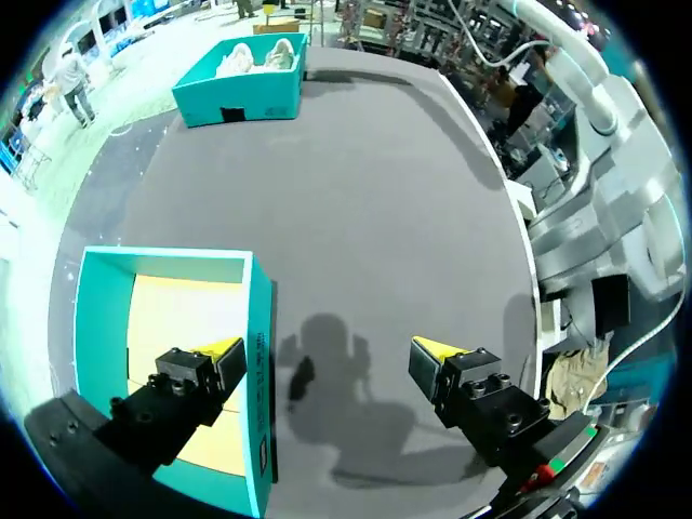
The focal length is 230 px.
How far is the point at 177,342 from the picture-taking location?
0.943 feet

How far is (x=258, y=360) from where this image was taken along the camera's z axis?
24.0 centimetres

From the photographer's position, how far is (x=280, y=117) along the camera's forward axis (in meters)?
0.461

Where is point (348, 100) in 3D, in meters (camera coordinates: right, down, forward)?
(0.027, -0.449, 0.534)

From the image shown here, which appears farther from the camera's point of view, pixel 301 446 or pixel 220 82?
pixel 220 82

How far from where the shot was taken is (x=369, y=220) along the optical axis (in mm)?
411

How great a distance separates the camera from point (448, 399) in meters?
0.069

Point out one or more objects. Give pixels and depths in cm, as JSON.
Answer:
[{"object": "shoebox", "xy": [242, 92], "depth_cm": 37.2}]

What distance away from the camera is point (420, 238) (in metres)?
0.416

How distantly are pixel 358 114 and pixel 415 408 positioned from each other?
0.672 meters

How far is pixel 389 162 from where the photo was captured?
0.468 metres

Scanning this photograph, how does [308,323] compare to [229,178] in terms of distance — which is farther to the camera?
[229,178]

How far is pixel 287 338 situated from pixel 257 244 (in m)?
0.161

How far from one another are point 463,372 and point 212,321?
350 millimetres

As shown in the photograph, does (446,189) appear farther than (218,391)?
Yes

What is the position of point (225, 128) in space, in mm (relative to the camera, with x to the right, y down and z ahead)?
(-277, -320, 442)

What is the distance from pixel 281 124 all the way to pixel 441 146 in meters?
0.421

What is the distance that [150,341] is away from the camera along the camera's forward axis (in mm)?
276
